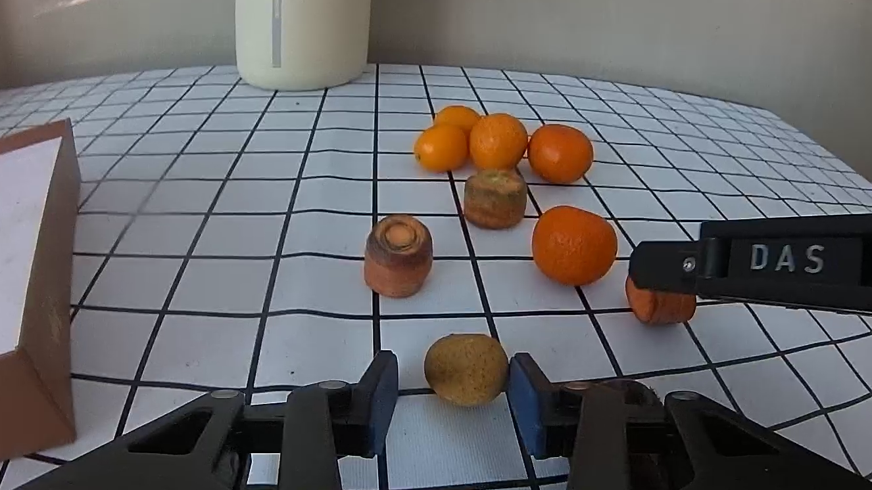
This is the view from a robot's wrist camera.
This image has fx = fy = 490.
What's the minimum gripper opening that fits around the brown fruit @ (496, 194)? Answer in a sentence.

The brown fruit @ (496, 194) is roughly 33mm across.

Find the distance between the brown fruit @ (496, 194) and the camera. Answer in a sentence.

The estimated depth of the brown fruit @ (496, 194) from the camera is 252mm.

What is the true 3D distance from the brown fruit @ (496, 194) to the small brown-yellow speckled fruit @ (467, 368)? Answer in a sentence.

The 3D distance between the brown fruit @ (496, 194) and the small brown-yellow speckled fruit @ (467, 368) comes to 120mm.

